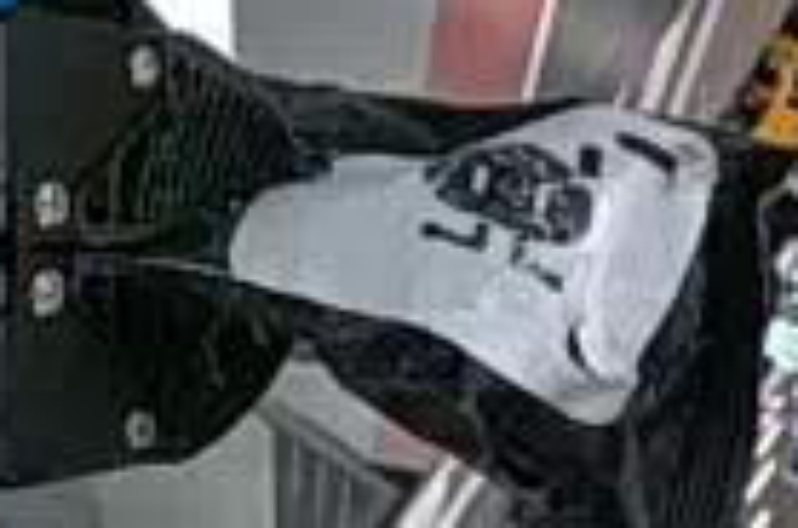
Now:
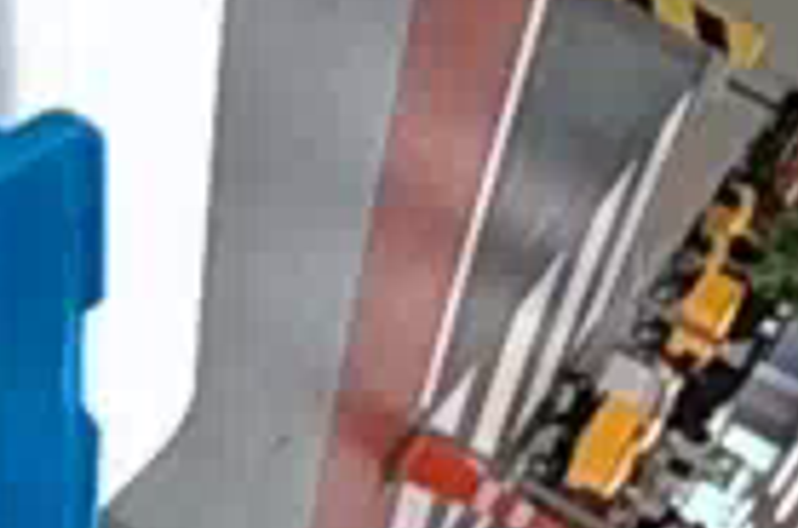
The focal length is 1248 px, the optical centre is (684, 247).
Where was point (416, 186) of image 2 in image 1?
[474, 3]
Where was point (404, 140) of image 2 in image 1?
out of view
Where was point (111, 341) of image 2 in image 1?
hidden
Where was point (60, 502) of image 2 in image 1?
hidden
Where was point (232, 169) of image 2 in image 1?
out of view
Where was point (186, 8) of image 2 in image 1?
out of view
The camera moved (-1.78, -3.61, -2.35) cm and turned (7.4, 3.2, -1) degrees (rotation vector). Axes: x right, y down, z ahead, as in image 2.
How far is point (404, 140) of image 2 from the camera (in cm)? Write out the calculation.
Same point in image 1: out of view, so can't triangulate
Depth ~ 342.0 cm
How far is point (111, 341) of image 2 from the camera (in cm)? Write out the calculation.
Same point in image 1: hidden, so can't triangulate
Depth ~ 72.7 cm
